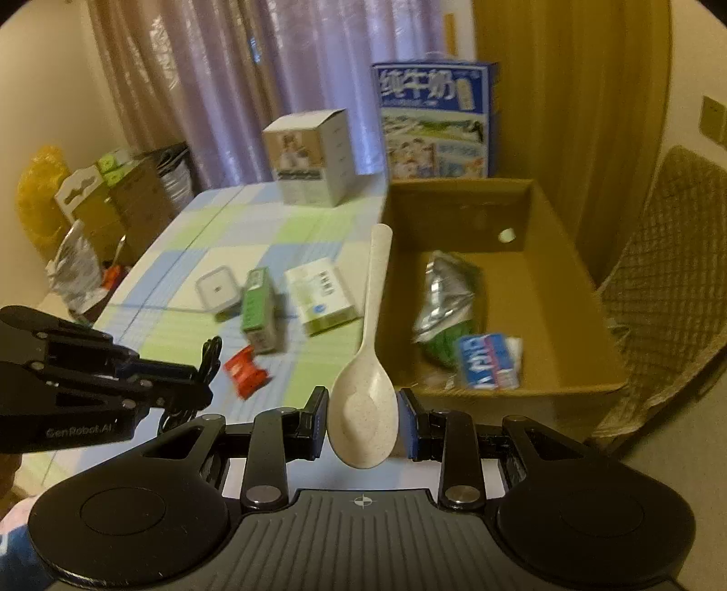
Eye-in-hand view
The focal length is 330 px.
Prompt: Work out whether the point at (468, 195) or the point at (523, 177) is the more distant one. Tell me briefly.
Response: The point at (523, 177) is the farther one.

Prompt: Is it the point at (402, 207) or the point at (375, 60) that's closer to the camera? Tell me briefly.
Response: The point at (402, 207) sits closer.

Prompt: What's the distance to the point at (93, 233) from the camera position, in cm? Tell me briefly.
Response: 107.3 cm or so.

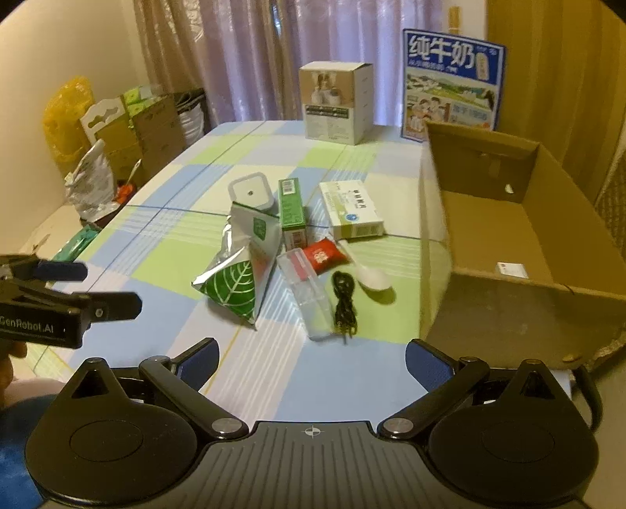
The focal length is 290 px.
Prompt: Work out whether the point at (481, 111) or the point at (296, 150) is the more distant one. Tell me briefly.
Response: The point at (296, 150) is the farther one.

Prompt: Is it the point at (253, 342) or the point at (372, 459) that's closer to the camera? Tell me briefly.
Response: The point at (372, 459) sits closer.

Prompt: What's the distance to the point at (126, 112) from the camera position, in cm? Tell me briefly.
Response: 120.8 cm or so.

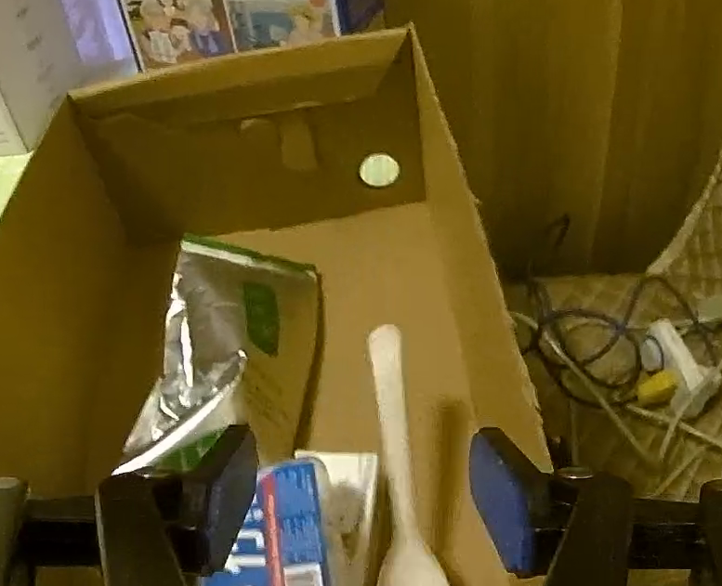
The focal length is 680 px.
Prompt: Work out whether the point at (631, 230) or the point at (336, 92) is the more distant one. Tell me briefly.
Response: The point at (631, 230) is the farther one.

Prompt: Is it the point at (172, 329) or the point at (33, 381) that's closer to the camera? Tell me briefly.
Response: The point at (33, 381) sits closer.

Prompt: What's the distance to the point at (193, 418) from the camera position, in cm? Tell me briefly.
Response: 31.0 cm or so.

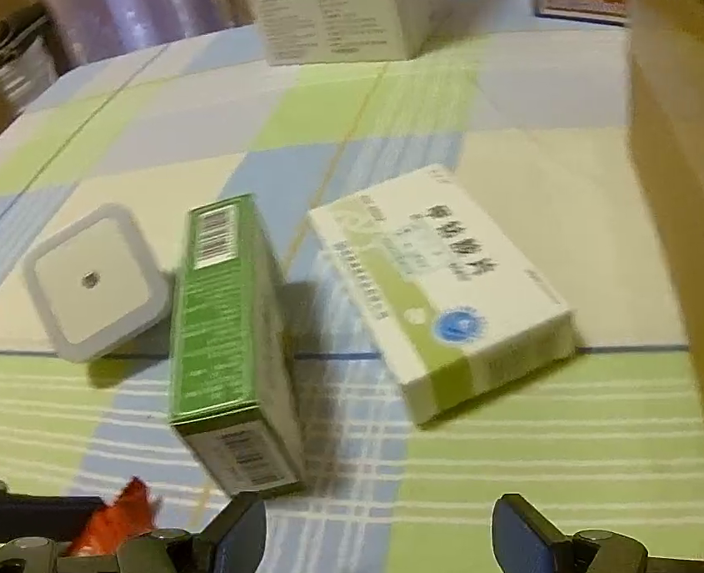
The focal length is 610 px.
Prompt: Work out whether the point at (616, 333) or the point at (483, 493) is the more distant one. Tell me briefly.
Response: The point at (616, 333) is the farther one.

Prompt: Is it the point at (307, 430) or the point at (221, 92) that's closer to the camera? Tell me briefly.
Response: The point at (307, 430) sits closer.

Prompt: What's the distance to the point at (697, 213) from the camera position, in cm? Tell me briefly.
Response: 19.6 cm or so.

